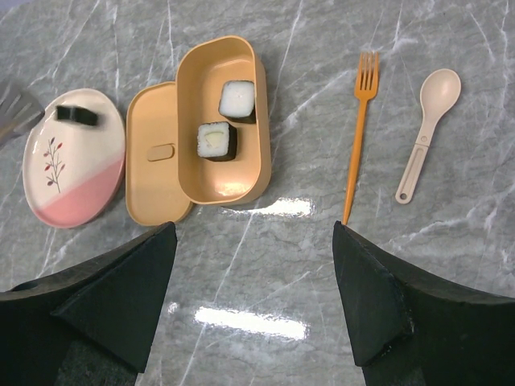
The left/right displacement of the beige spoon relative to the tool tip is 6.8 inches to the right.
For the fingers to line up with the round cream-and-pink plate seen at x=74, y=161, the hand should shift 10.9 inches to the left.
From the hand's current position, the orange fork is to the right.
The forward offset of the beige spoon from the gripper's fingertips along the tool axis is 7.3 inches.
